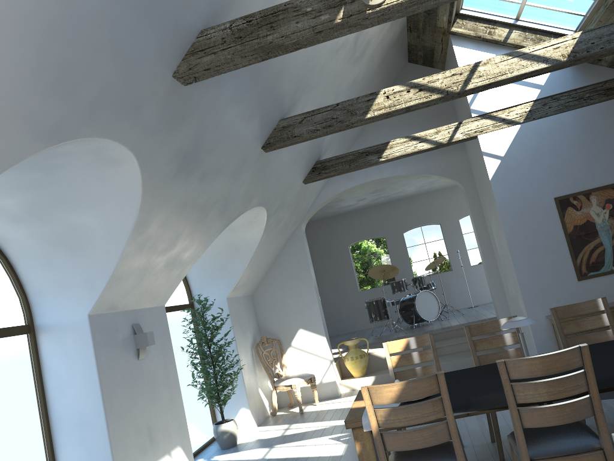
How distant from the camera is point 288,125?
17.2 ft

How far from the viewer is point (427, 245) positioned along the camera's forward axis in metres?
13.2

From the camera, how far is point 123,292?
14.9 ft

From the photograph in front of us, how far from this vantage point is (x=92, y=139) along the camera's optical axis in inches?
122

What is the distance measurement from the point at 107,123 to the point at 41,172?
74 cm

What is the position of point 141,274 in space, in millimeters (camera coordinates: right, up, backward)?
(-1449, -385, -4647)

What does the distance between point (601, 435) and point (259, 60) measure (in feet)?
9.54

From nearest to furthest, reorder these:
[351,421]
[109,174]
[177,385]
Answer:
1. [351,421]
2. [109,174]
3. [177,385]

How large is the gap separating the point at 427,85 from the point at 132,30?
9.87 feet

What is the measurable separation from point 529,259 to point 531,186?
902mm

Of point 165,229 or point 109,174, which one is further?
point 165,229

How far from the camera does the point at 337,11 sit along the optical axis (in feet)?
10.4

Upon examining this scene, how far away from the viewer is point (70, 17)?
245 cm

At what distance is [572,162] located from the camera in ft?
21.5

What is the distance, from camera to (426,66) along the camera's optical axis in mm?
8255

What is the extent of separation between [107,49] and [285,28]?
106cm

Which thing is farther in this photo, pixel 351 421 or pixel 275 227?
pixel 275 227

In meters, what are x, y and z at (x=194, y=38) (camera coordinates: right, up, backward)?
(-0.70, 1.20, -3.33)

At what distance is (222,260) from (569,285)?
4.43 m

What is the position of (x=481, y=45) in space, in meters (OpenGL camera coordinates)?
(2.26, 2.39, -6.87)

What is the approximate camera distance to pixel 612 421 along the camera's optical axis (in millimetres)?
4451

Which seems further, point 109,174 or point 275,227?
point 275,227

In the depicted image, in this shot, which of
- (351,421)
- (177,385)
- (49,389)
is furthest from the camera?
(177,385)
